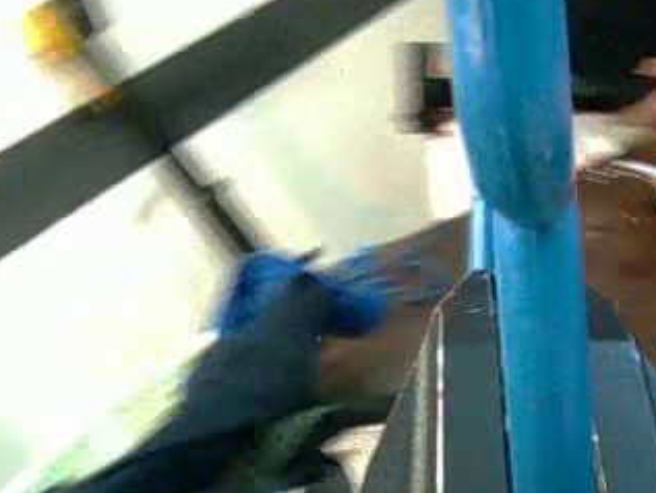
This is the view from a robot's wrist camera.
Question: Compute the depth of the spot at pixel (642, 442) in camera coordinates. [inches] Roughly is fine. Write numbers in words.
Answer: three inches

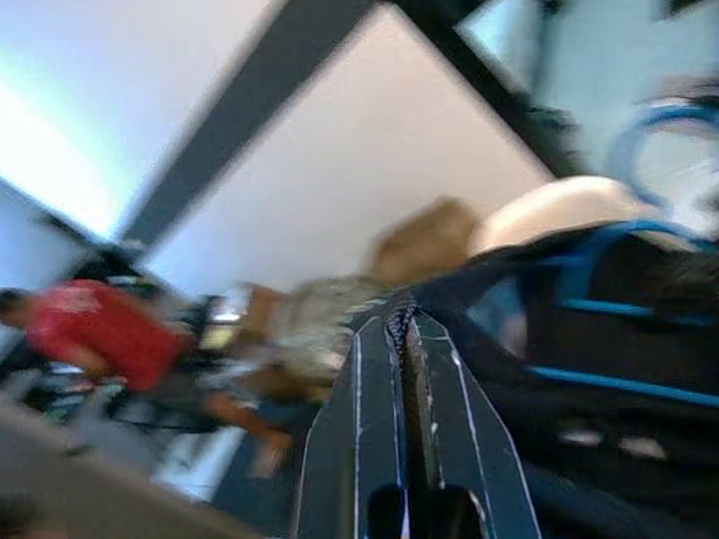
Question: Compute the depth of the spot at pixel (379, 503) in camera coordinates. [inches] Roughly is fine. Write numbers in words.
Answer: three inches

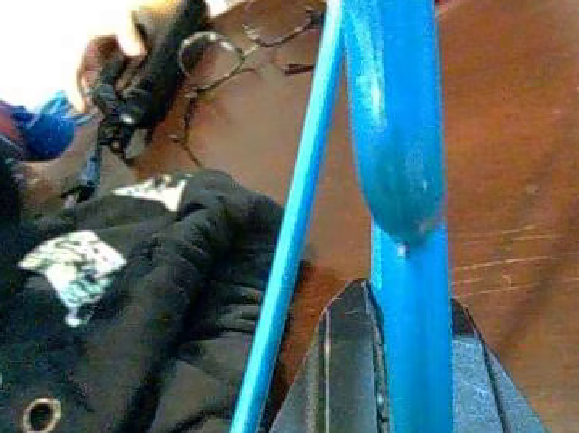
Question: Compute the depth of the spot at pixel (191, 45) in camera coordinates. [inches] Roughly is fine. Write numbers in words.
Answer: twenty-seven inches

